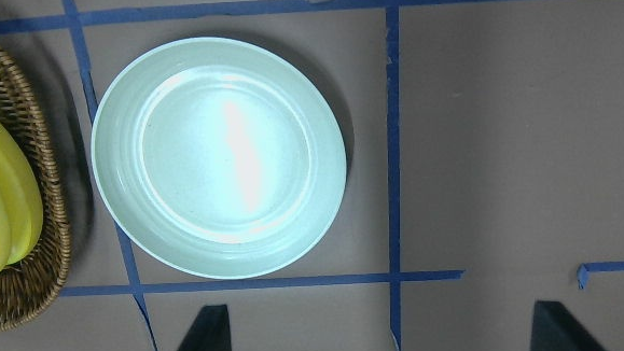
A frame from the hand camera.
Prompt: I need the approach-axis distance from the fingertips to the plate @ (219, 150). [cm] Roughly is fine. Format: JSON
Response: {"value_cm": 25}

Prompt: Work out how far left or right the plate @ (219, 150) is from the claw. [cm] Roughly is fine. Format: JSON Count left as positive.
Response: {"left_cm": 12}

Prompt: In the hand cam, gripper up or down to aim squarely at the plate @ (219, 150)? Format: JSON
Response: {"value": "up"}

